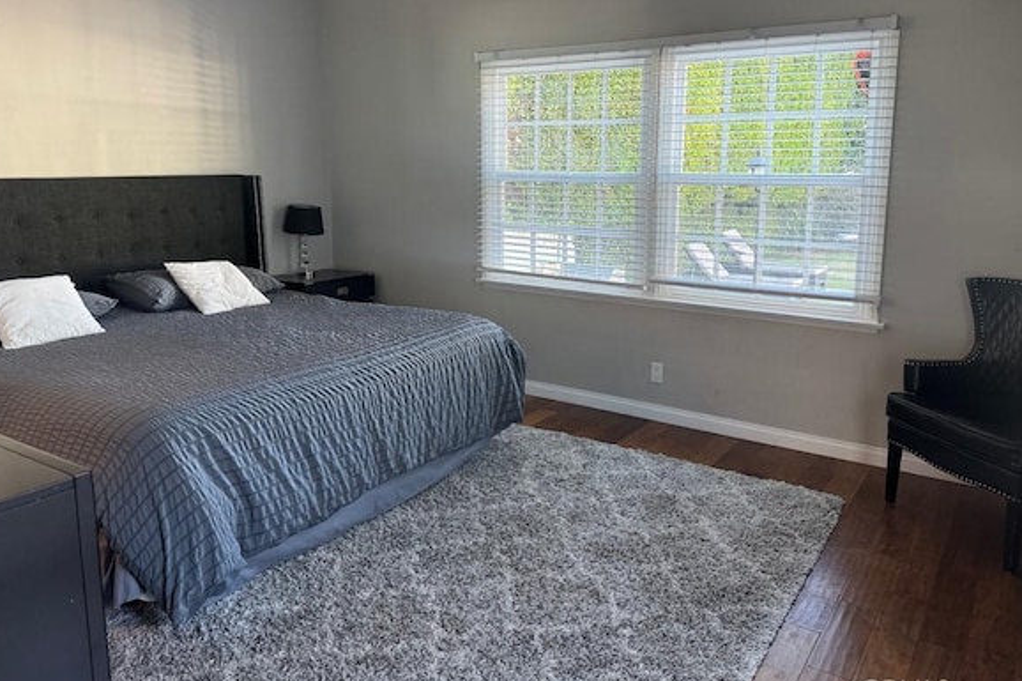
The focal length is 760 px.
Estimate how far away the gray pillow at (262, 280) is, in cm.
431.6
